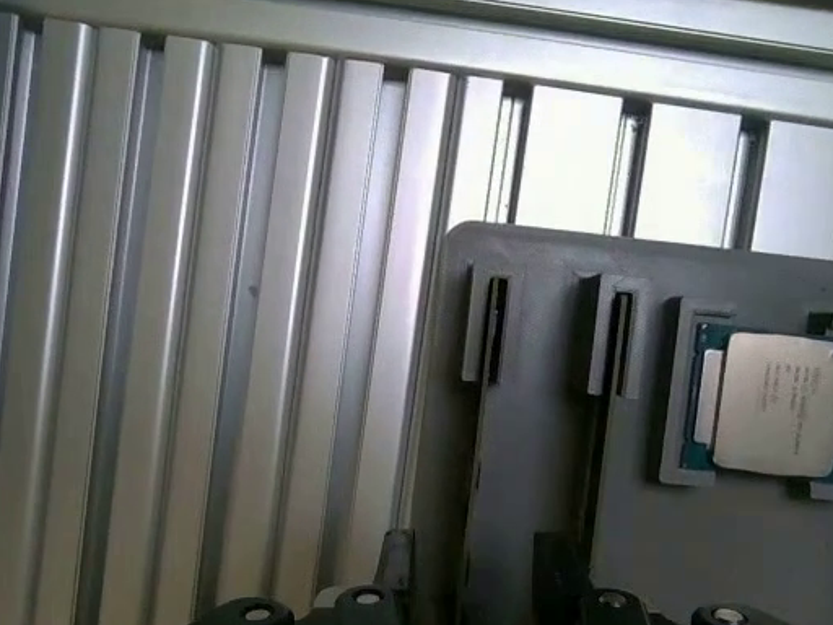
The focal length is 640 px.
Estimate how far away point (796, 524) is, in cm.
20.7
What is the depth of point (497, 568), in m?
0.208
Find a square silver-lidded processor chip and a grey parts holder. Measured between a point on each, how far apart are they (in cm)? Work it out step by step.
Square silver-lidded processor chip: pixel (785, 383), depth ≈ 19.2 cm
Grey parts holder: pixel (552, 428), depth ≈ 20.6 cm
Offset in the image plane ≈ 6.9 cm
Depth offset = 20.6 - 19.2 = 1.4 cm
Straight-line distance = √(offset in the image plane² + depth offset²) = √(6.9² + 1.4²) = 7.0 cm
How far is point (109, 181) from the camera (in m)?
0.212
